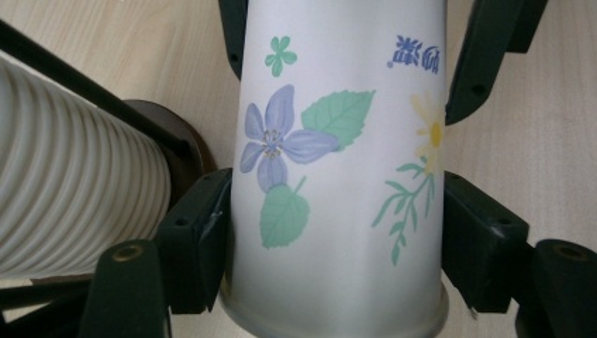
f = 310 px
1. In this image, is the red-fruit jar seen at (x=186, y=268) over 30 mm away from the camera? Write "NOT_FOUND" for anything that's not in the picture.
NOT_FOUND
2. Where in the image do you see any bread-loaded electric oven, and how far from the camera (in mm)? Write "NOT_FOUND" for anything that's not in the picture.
NOT_FOUND
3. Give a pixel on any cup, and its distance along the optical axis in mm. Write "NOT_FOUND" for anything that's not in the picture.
(x=338, y=162), 50 mm
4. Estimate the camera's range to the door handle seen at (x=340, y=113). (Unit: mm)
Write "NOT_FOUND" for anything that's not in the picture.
NOT_FOUND
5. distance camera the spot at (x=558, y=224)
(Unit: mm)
approx. 119 mm
